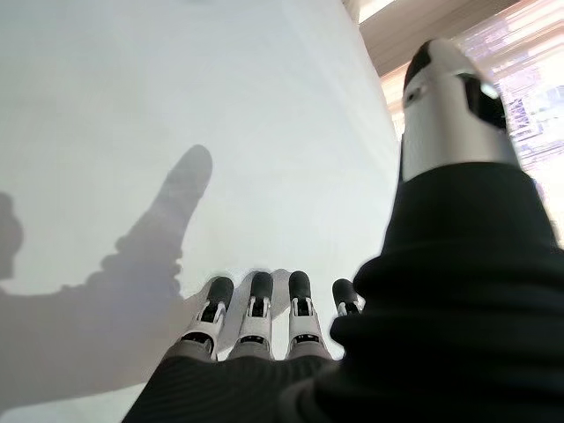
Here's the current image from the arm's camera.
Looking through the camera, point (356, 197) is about 14 in away.
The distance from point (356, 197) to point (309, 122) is 4 in.
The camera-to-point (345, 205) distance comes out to 13 in.
